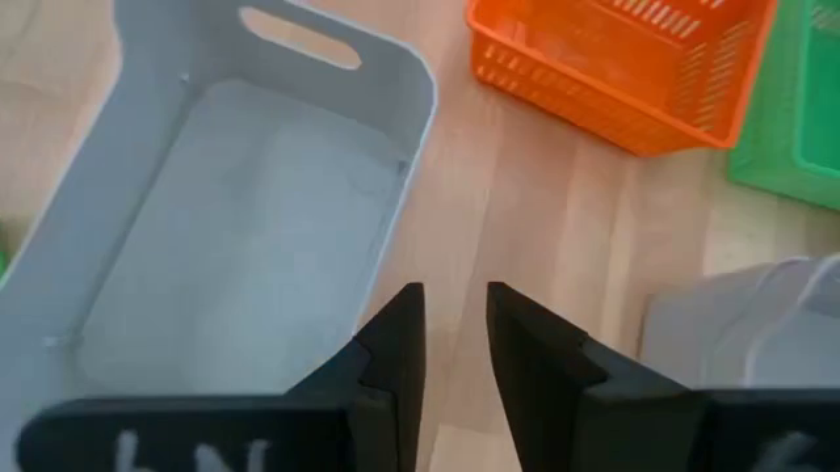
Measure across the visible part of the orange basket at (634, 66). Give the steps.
Actual span ≈ 14.3 cm
Edge pixels: (478, 78), (754, 78)
Span in the image = 754 - 478 = 276 px
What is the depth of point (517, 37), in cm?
26.9
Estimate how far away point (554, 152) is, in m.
0.259
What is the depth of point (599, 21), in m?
0.280
